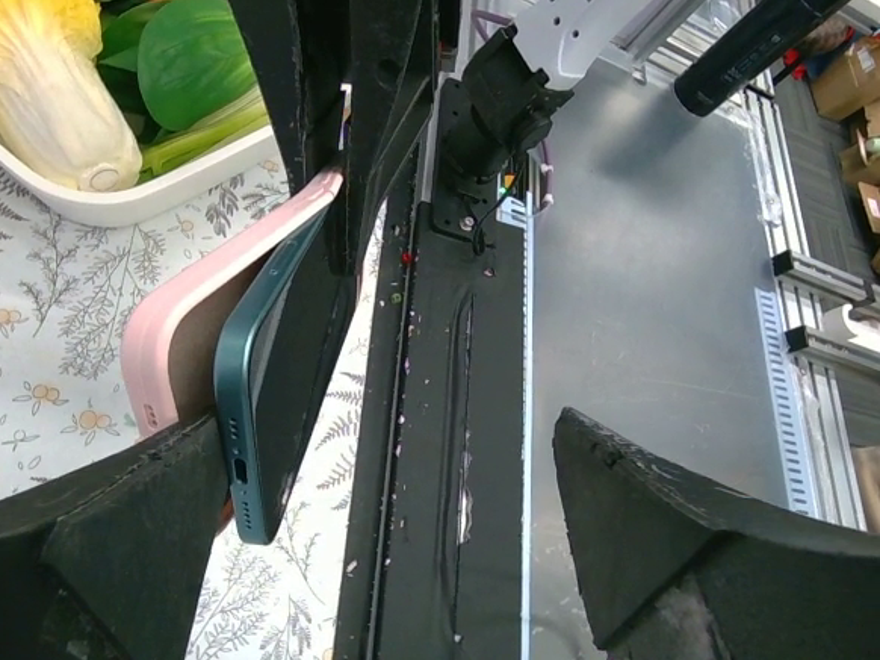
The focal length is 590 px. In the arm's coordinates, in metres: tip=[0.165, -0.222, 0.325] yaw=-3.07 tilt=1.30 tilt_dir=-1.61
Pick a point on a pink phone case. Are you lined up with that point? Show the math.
Pink phone case: pixel (173, 330)
Spot straight below the gripper: (234, 536)
Offset right in the picture ~ -0.054 m
Offset up in the picture ~ 0.011 m
Picture right, in the arm's axes = (cos(yaw), sin(yaw)) = (cos(-3.07), sin(-3.07)) = (-0.997, -0.072)
Picture up, in the arm's axes = (-sin(yaw), cos(yaw)) = (0.072, -0.997)
Move = offset right * picture right + offset up * picture up = -0.054 * (-0.997, -0.072) + 0.011 * (0.072, -0.997) = (0.055, -0.007) m
Target = tip + move = (0.165, -0.222) + (0.055, -0.007) = (0.220, -0.229) m
Distance to move = sqrt(0.055**2 + (-0.007)**2) = 0.055 m
Lined up (within 0.02 m)? 0.055 >= 0.02, so no
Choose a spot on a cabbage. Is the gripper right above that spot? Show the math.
Cabbage: pixel (11, 43)
Spot straight below the gripper: (234, 536)
Offset right in the picture ~ -0.190 m
Offset up in the picture ~ 0.289 m
Picture right, in the arm's axes = (cos(yaw), sin(yaw)) = (cos(-3.07), sin(-3.07)) = (-0.997, -0.072)
Picture up, in the arm's axes = (-sin(yaw), cos(yaw)) = (0.072, -0.997)
Move = offset right * picture right + offset up * picture up = -0.190 * (-0.997, -0.072) + 0.289 * (0.072, -0.997) = (0.210, -0.274) m
Target = tip + move = (0.165, -0.222) + (0.210, -0.274) = (0.375, -0.496) m
Distance to move = sqrt(0.210**2 + (-0.274)**2) = 0.345 m
Lined up (within 0.02 m)? 0.345 >= 0.02, so no
